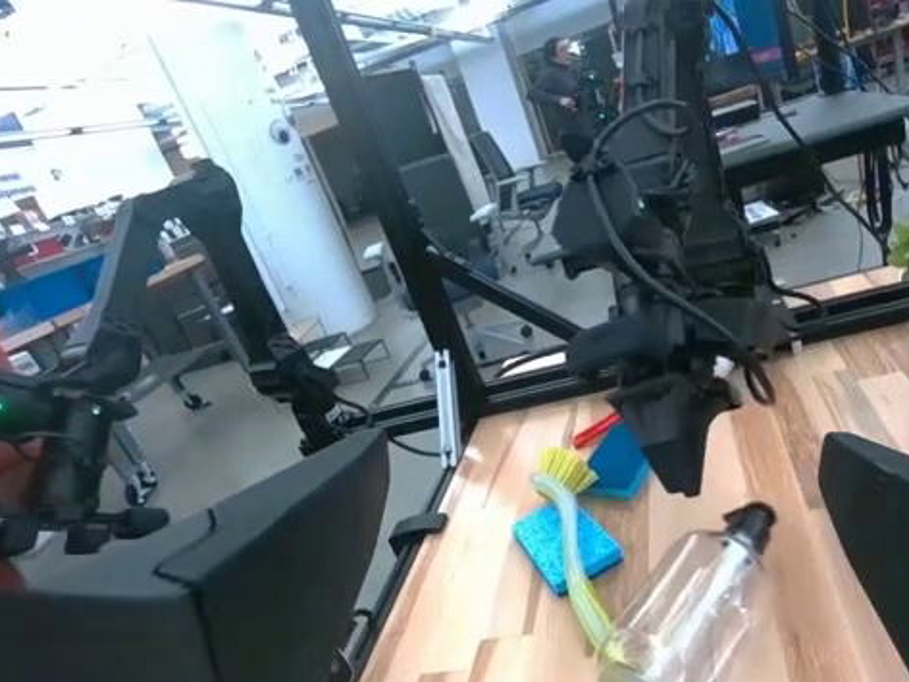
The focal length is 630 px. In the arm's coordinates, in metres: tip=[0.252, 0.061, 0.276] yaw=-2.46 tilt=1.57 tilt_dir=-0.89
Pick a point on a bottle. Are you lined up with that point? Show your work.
Bottle: at (690, 590)
Going straight down, the gripper lands: below the image
Gap right in the image ≈ 0.007 m
Gap up in the image ≈ 0.218 m
Image right, in the arm's axes = (cos(yaw), sin(yaw)) = (cos(-2.46), sin(-2.46)) = (-0.777, -0.630)
Image up, in the arm's axes = (-sin(yaw), cos(yaw)) = (0.630, -0.777)
Move = gap right × image right + gap up × image up = 0.007 × (-0.777, -0.630) + 0.218 × (0.630, -0.777) = (0.132, -0.174) m
Goal = tip + move = (0.252, 0.061) + (0.132, -0.174) = (0.384, -0.113) m
Distance to move = √(0.132² + (-0.174)²) = 0.218 m
Lined up (within 0.02 m)? 0.218 ≥ 0.02, so no
